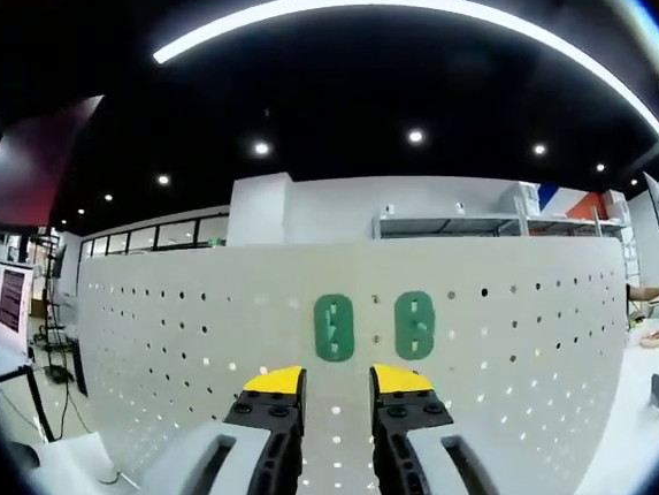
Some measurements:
- Quick sanity check: the surface at (339, 229) more than 6000 mm out from the camera? Answer yes or no.
- no
- Please determine how far apart the surface at (423, 212) and the surface at (444, 296) are. I need it in millimeters.
- 2691 mm
- How far is the surface at (452, 375) from where the picture was taken in millimeters?
- 130 mm
- In this picture, how far from the camera is the surface at (423, 420) in millimeters?
- 61 mm
